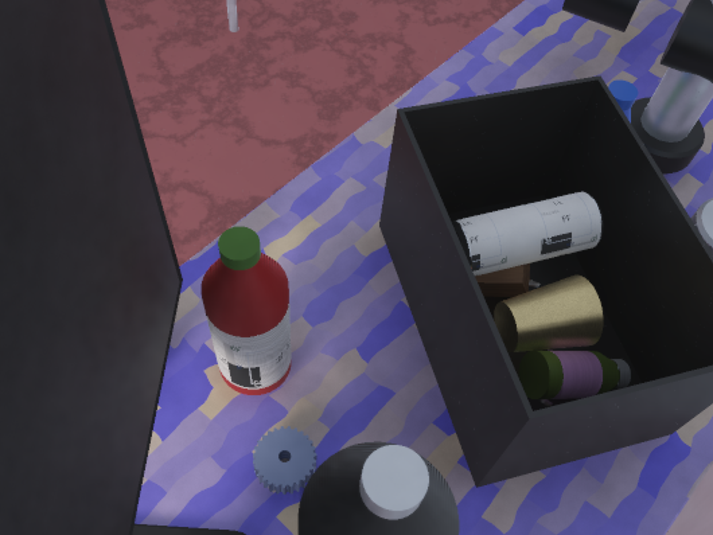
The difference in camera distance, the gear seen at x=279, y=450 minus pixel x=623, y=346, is -103mm.
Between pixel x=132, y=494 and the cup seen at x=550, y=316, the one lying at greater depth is the cup seen at x=550, y=316.
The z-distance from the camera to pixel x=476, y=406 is 576mm.
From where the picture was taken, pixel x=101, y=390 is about 385mm away.
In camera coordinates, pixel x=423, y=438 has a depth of 640mm.
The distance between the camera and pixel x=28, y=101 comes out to 280mm.
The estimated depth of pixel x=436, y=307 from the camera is 630mm.
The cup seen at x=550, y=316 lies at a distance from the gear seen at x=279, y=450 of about 266mm.
